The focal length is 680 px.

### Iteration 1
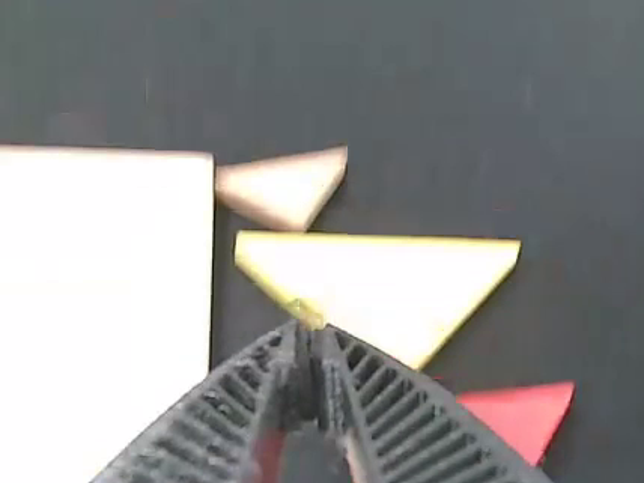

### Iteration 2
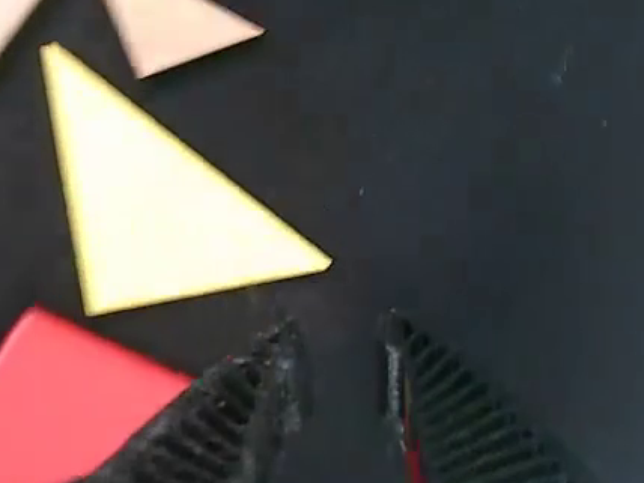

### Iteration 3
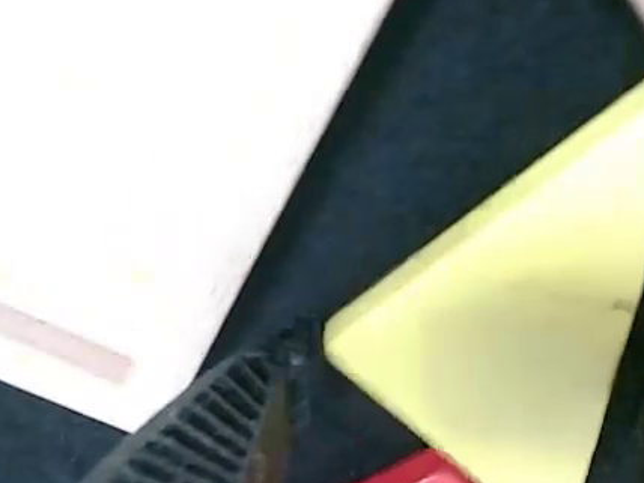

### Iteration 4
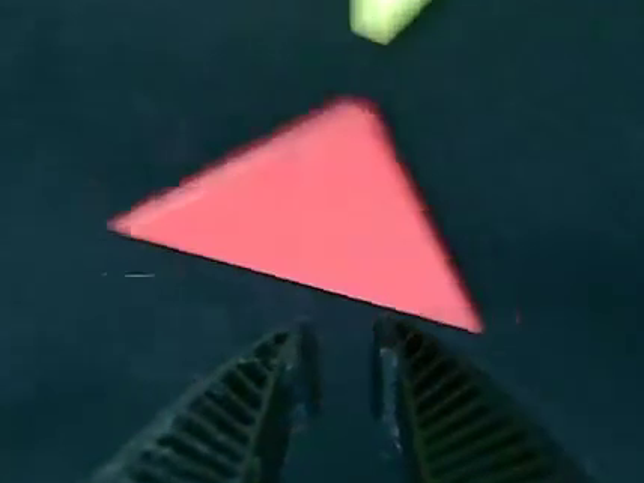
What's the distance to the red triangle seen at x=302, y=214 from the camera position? 173 millimetres.
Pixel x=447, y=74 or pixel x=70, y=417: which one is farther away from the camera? Pixel x=70, y=417.
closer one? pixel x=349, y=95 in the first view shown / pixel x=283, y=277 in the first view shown Pixel x=283, y=277 in the first view shown.
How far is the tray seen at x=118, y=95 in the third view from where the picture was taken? 111 millimetres.
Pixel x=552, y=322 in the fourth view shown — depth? 185 millimetres.
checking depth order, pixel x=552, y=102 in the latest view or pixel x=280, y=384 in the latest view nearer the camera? Pixel x=280, y=384 in the latest view.
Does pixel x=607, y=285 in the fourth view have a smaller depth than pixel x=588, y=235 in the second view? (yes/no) Yes.
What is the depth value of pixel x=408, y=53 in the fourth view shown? 154 millimetres.
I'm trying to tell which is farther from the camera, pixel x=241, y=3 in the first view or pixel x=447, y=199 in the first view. Pixel x=241, y=3 in the first view.
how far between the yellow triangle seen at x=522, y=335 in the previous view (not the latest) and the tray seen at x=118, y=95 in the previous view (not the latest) 79 millimetres.
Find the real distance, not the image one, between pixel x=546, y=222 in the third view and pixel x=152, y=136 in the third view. 65 millimetres.
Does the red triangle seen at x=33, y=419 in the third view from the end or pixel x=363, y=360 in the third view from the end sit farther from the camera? Pixel x=363, y=360 in the third view from the end.
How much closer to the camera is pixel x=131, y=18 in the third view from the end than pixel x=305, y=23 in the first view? 128 millimetres.
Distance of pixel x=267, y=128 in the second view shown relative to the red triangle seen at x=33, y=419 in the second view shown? 104 millimetres.
